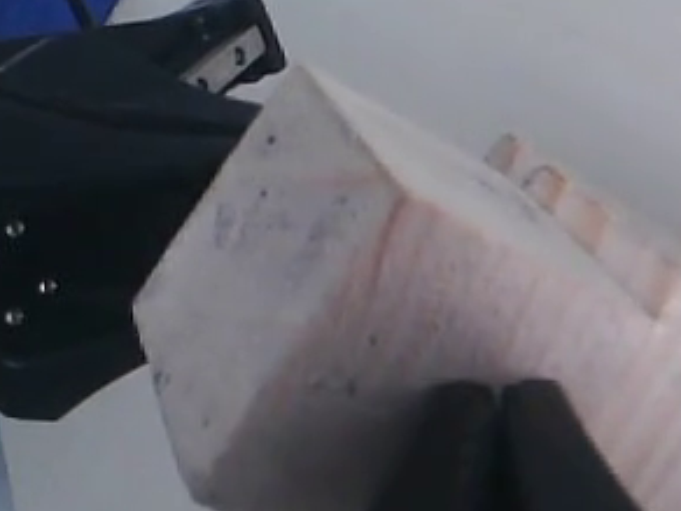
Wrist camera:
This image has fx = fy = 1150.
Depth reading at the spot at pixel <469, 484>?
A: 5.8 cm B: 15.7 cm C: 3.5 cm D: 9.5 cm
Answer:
D
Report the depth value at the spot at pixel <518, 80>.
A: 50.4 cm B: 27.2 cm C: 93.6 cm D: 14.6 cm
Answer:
A
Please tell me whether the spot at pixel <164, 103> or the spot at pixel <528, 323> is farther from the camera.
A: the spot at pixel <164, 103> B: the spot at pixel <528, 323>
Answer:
A
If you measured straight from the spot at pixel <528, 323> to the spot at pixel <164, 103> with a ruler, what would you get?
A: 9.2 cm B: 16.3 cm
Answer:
A
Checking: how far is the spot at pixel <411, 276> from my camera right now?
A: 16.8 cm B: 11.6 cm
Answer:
B
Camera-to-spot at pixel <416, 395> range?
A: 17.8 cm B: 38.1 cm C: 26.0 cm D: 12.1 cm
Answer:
D
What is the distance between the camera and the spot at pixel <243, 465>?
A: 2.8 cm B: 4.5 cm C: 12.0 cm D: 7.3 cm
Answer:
C
